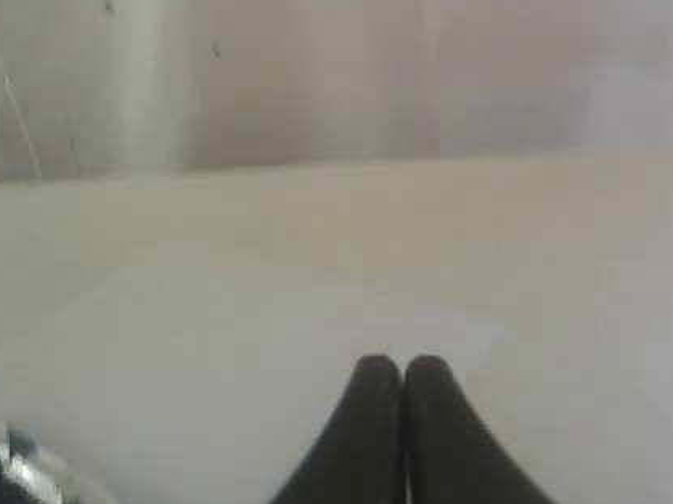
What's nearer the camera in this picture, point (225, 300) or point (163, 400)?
It's point (163, 400).
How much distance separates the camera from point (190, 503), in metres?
The camera is 0.403 m from point (190, 503).
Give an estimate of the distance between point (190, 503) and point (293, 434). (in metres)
0.063 m or so.
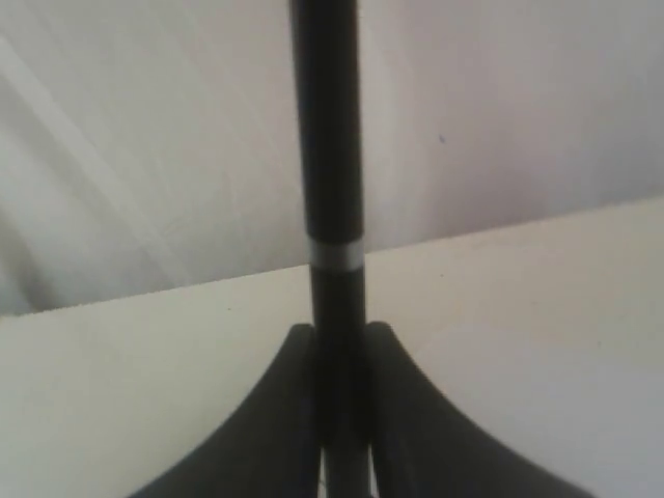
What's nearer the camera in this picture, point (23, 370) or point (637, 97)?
It's point (637, 97).
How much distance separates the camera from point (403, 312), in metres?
The camera is 0.564 m from point (403, 312).
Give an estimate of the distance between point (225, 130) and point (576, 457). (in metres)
0.636 m or so.
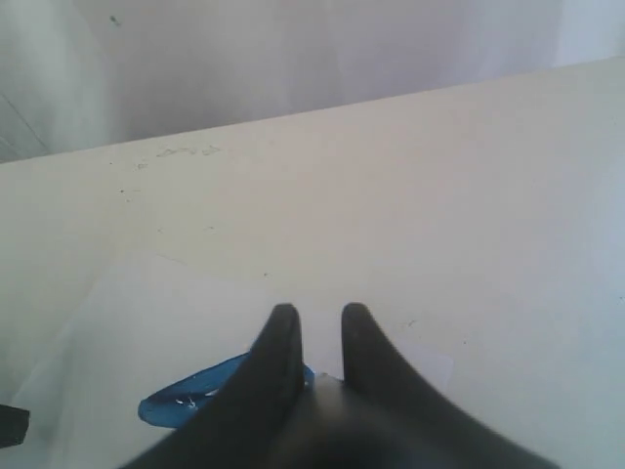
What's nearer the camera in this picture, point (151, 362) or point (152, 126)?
It's point (151, 362).
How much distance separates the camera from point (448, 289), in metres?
The camera is 0.367 m from point (448, 289).
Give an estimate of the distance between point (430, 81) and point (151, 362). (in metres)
0.436 m or so.
